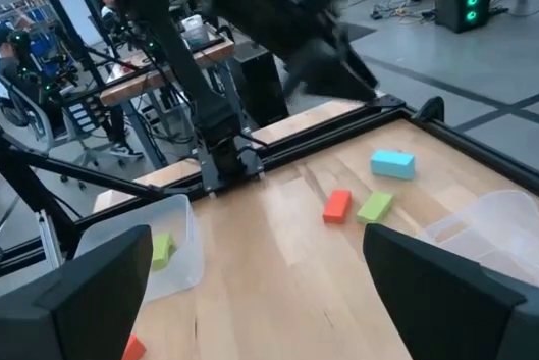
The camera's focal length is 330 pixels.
The sideways direction that takes the gripper away from the red block at pixel (x=334, y=213) is left.
Keeping the gripper fixed, to line up with it the small lime green rectangular block at pixel (x=375, y=208) would have to be pushed in this view to the left.
